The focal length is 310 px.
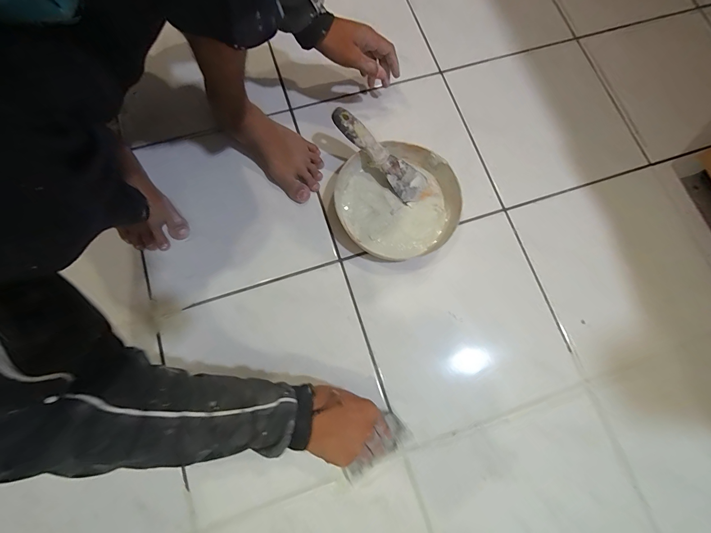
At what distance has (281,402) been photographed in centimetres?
33.7

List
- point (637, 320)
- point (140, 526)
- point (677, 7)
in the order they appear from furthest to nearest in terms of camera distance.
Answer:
point (677, 7) > point (637, 320) > point (140, 526)

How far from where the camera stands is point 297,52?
0.570m

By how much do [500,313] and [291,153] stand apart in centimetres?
42.9

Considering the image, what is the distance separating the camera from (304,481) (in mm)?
442

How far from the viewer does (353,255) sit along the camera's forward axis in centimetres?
51.9

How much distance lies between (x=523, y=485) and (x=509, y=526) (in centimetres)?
5.7

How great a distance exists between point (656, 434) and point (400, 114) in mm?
644

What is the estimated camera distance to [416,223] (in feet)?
1.720

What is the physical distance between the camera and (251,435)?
328mm

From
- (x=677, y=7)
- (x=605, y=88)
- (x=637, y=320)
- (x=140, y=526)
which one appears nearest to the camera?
(x=140, y=526)

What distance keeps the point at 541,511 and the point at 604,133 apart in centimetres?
67.1

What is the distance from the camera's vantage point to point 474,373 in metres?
0.480

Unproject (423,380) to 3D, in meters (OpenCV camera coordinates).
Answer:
(0.103, 0.174, 0.478)

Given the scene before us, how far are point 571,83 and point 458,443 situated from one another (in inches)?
28.90

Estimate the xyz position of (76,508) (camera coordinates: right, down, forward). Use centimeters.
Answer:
(-37.0, 32.1, 41.5)

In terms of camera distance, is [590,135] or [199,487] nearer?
[199,487]

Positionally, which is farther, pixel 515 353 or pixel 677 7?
pixel 677 7

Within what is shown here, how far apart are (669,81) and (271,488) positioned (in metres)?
1.108

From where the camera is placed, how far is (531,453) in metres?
0.451

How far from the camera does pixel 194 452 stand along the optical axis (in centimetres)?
30.1

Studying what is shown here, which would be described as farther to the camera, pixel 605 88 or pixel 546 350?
pixel 605 88

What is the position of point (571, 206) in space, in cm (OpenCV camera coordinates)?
(38.2, -10.7, 55.3)
